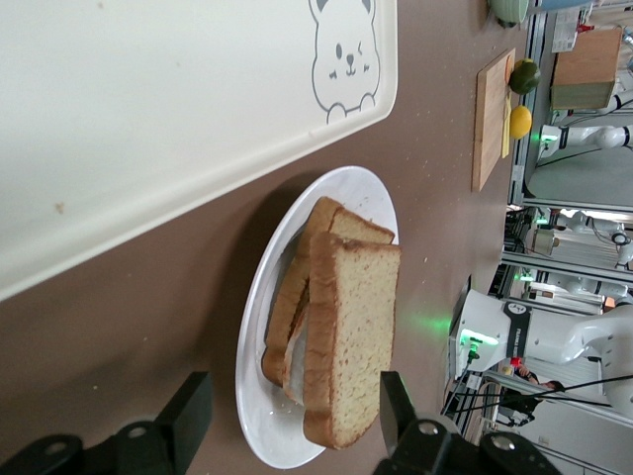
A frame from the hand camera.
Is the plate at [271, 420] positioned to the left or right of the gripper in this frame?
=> For the plate at [271, 420], it's left.
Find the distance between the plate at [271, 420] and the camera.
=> It's roughly 25.0 cm from the lens.
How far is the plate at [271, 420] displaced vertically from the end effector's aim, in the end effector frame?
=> That's 6.2 cm down, gripper frame.
